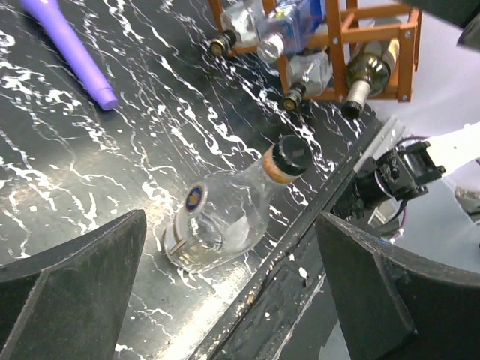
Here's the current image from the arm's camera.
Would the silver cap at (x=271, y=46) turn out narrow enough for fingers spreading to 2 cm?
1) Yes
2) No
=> 2)
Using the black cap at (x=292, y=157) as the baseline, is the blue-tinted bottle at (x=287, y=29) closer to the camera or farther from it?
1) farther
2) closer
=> 1)
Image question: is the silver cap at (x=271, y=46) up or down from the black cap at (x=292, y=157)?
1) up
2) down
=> 1)
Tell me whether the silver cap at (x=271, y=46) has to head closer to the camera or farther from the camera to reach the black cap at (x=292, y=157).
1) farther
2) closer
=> 2)
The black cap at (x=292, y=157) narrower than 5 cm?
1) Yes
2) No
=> 1)
